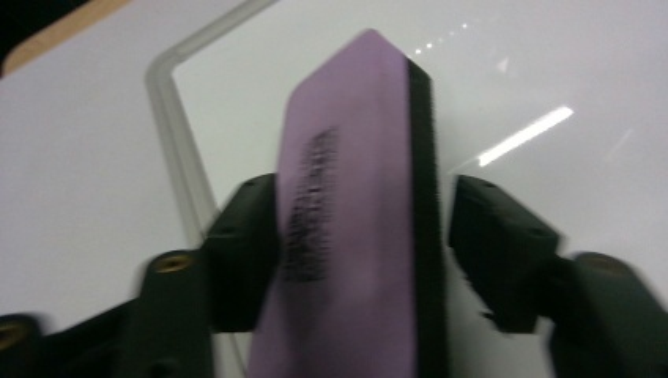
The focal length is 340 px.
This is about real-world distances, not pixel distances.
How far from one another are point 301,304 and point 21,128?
27.9 cm

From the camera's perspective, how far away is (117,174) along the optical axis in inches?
7.60

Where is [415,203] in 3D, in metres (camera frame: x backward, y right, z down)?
(-0.082, 0.019, 0.003)

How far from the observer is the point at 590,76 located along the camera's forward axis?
0.134 metres

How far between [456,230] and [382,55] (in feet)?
0.179

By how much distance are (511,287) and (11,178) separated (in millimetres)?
290

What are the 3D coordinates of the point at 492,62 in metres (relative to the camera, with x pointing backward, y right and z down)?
(-0.149, 0.069, -0.056)

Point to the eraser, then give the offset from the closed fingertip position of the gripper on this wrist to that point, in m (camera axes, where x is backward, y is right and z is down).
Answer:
(347, 229), offset (0.029, -0.006, 0.002)

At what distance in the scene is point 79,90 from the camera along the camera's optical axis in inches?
9.58

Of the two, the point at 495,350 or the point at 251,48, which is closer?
the point at 495,350

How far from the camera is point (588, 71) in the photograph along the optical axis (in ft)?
0.443

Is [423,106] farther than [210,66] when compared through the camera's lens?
No

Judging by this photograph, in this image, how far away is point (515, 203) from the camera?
0.266 feet

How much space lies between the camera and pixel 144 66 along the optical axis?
0.231 m

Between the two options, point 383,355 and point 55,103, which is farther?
point 55,103

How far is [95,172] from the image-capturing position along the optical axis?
7.85 inches

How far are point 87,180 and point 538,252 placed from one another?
22.7cm

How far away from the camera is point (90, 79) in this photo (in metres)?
0.245
